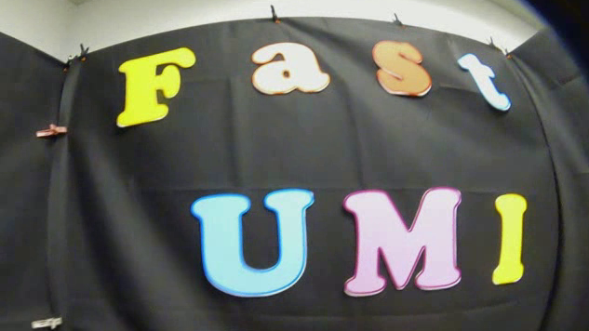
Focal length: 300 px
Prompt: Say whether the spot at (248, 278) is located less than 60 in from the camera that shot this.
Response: Yes.

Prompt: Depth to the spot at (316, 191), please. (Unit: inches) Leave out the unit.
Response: 31.3

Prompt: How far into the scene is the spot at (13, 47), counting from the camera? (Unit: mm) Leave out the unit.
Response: 666

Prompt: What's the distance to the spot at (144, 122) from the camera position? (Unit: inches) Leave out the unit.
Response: 34.5

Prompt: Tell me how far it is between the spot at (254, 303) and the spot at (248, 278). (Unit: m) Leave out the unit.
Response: 0.076

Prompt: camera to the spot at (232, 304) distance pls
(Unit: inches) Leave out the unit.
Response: 26.5

